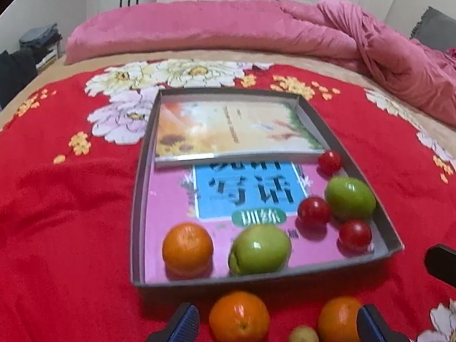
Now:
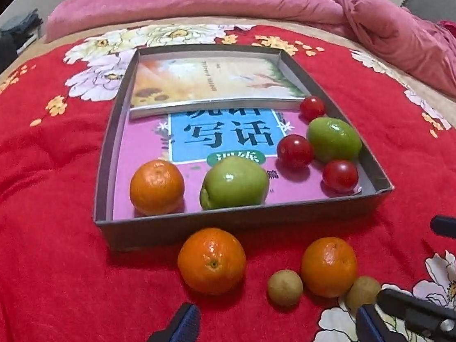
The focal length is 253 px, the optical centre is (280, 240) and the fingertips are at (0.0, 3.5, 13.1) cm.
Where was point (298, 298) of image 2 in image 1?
out of view
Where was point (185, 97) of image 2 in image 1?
[209, 148]
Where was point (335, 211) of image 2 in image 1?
[350, 271]
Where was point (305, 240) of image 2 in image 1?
[322, 298]
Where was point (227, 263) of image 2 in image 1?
[255, 325]
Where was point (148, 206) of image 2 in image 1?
[180, 267]
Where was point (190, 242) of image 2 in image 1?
[221, 304]
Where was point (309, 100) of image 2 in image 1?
[327, 154]
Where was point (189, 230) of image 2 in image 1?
[219, 292]
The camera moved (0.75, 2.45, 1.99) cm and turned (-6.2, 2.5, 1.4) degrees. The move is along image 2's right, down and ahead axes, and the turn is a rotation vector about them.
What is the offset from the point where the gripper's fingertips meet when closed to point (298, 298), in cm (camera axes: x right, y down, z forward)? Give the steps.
Same point in image 1: out of view, so can't triangulate
Depth by eye ≈ 16.1 cm
Right of the camera = (x − centre x) × depth ÷ focal length = (298 − 280) × 16.1 ÷ 253 = 1.1 cm
Down from the camera = (y − centre y) × depth ÷ focal length = (298 − 240) × 16.1 ÷ 253 = 3.7 cm
Offset = (right, down, depth) − fingertips = (1.1, 3.7, 16.1) − (0.0, 3.5, 13.1) = (1.1, 0.2, 3.0) cm
Between the fingers? no
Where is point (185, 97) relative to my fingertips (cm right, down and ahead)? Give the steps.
Same point in image 1: (209, 148)
Lens distortion: too large to triangulate
Depth by eye ≈ 21.8 cm
Right of the camera ≈ -9.8 cm
Down from the camera ≈ -14.7 cm
Offset = (right, down, depth) − fingertips = (-9.8, -14.7, 21.8) − (0.0, 3.5, 13.1) = (-9.8, -18.2, 8.7) cm
Between the fingers? no
